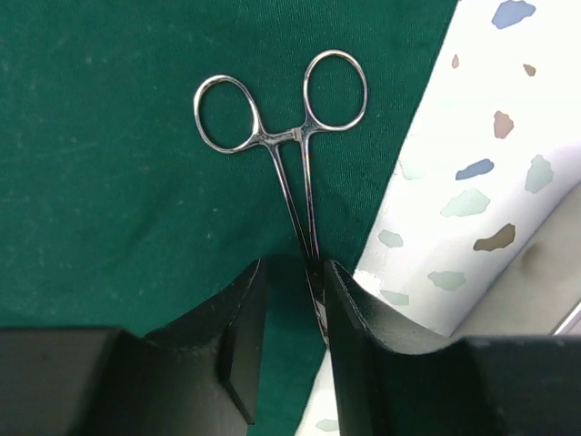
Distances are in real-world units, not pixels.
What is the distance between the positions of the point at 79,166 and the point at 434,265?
0.496 ft

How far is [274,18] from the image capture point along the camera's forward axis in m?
0.124

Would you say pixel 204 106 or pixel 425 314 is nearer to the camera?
pixel 204 106

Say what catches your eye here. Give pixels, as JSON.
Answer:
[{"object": "ring-handled steel forceps", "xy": [282, 135]}]

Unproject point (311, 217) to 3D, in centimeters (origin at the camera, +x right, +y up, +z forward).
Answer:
(0.8, 0.0, 14.5)

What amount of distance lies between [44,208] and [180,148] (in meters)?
0.060

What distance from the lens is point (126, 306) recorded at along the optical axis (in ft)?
0.507

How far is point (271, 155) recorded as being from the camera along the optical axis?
13.7cm

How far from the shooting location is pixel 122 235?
5.72 inches

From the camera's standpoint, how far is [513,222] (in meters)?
0.152

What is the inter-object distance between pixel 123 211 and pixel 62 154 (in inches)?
1.18

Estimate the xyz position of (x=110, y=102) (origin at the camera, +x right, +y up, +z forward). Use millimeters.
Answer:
(-65, 42, 131)

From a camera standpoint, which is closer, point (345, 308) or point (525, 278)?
point (345, 308)

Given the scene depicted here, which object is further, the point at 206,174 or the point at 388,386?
the point at 206,174

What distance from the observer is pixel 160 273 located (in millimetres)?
150

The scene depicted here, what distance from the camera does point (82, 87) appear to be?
5.08 inches

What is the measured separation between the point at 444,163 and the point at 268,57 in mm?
80

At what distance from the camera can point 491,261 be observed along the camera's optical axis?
0.157 m
